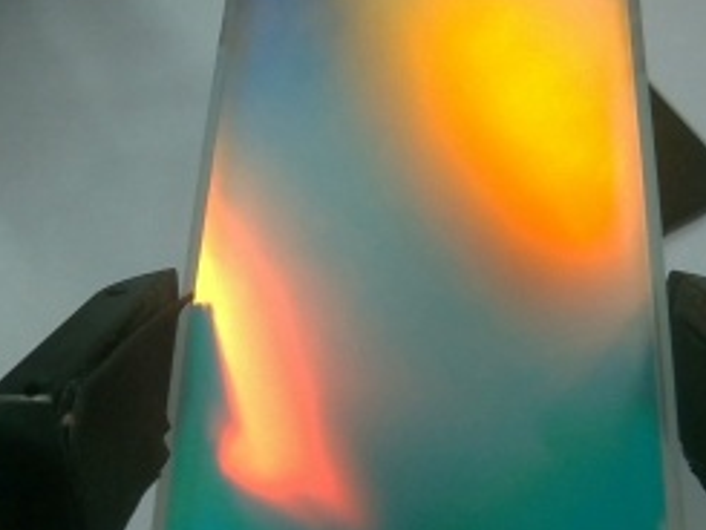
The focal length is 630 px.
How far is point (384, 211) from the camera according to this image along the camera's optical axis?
8.6 centimetres

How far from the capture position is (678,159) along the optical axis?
0.187 meters

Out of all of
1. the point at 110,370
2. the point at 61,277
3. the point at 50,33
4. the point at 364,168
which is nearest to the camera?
the point at 110,370

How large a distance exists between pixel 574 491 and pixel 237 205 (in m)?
0.058

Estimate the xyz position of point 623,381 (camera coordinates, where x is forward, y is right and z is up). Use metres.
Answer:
(0.078, 0.034, -0.015)

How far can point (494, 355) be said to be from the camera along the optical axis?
8.0 centimetres

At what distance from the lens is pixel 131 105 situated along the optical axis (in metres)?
0.202

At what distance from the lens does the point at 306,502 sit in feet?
0.254

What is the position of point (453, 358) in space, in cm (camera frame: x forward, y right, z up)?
(8.0, 1.3, -1.2)

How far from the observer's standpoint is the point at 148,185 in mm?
189

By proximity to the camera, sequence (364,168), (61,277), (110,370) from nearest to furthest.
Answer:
(110,370) → (364,168) → (61,277)

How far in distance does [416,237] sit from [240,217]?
0.97 inches

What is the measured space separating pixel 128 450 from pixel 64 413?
1.4 centimetres

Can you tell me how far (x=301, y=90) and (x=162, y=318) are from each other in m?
0.039

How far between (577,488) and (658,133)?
0.148 metres

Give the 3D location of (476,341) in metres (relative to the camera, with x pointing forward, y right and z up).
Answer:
(0.080, 0.016, -0.010)

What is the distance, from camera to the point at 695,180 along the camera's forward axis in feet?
0.603

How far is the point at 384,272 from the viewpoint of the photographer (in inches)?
3.30

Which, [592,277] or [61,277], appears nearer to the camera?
[592,277]

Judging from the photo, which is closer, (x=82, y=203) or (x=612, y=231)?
(x=612, y=231)

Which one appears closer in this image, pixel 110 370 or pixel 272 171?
pixel 110 370

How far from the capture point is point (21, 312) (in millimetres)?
172
